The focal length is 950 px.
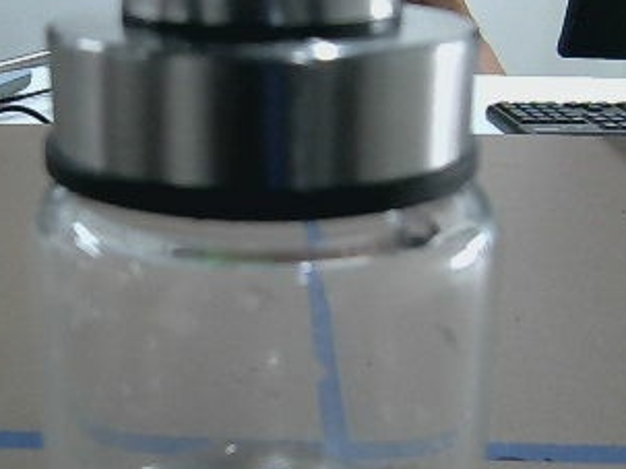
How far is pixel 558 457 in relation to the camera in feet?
1.063

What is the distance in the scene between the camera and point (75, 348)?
0.111 meters

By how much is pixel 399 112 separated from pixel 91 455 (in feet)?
0.183

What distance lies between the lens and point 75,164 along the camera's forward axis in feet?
0.332

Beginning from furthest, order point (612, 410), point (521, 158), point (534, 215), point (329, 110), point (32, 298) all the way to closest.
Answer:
point (521, 158) > point (534, 215) > point (32, 298) > point (612, 410) > point (329, 110)

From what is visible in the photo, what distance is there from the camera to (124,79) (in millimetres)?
94

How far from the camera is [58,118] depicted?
0.339 feet

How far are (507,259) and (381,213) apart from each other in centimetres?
39.8

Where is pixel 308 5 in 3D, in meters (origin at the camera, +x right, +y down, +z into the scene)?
(0.000, -0.023, 0.097)

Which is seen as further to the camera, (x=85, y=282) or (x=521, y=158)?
(x=521, y=158)

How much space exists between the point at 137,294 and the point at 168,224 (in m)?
0.010

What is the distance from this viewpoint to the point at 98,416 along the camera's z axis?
111 millimetres

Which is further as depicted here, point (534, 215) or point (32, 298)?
point (534, 215)

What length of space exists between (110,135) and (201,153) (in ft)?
0.034

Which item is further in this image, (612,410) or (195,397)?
(612,410)

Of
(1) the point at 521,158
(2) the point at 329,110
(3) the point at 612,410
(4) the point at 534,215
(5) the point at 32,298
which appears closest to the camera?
(2) the point at 329,110

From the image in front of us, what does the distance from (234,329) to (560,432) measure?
0.258 meters

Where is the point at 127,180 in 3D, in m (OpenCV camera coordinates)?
(-0.019, -0.006, 0.097)

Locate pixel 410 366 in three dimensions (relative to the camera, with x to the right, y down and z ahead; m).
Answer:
(0.014, 0.019, 0.140)

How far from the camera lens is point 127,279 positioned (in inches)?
4.11

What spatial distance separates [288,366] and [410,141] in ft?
0.100

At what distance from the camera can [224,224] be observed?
0.097m

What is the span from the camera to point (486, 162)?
0.640m
